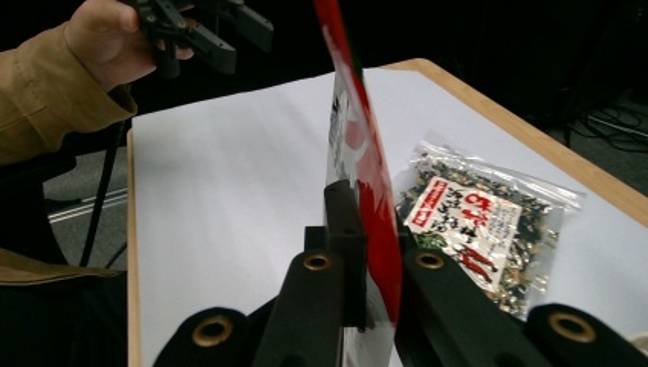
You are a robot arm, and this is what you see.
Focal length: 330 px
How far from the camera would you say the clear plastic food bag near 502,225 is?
340 mm
